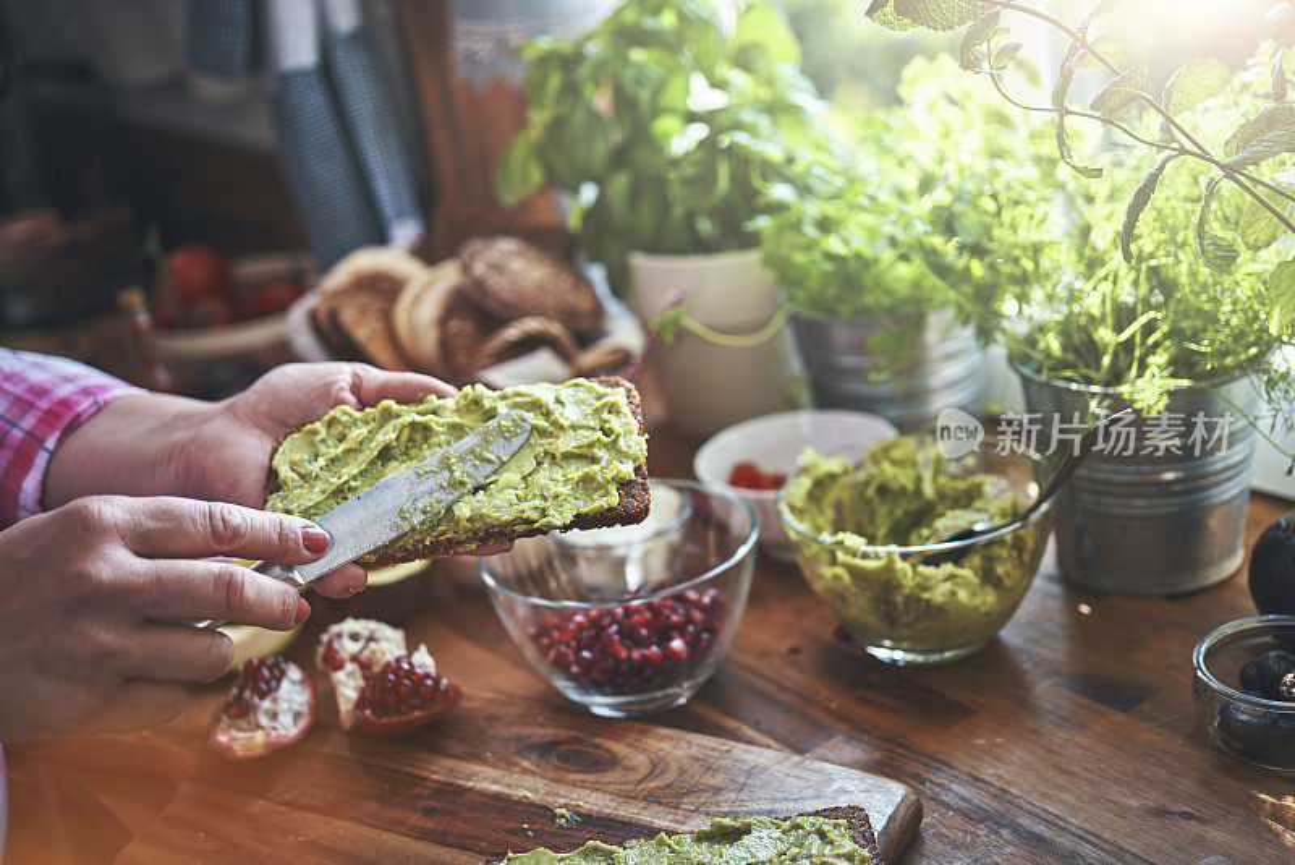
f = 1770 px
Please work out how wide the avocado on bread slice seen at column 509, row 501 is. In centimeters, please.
It's about 6.4 cm across.
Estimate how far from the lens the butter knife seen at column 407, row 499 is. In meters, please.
Maybe 0.706 m.
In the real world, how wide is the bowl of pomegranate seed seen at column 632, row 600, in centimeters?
Looks like 11.3 cm.
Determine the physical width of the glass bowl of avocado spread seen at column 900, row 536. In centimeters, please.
Something like 11.2 cm.
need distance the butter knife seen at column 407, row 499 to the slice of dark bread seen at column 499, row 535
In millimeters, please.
My estimate is 39 mm.
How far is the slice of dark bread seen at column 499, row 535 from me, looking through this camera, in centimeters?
I'd say 71.0 cm.
